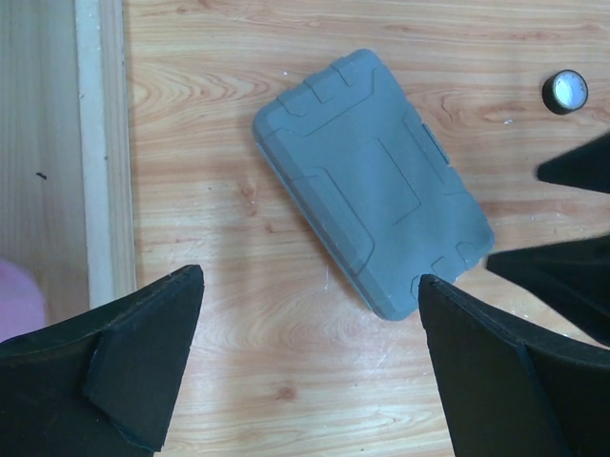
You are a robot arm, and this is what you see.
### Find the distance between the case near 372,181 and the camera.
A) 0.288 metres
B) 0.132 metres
A

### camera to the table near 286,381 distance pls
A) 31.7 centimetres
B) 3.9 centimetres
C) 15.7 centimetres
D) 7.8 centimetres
A

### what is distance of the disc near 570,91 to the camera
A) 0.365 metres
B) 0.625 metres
A

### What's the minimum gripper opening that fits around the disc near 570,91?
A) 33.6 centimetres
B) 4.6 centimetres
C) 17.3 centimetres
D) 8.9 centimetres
B

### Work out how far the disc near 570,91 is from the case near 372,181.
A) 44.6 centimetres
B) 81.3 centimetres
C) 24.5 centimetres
C

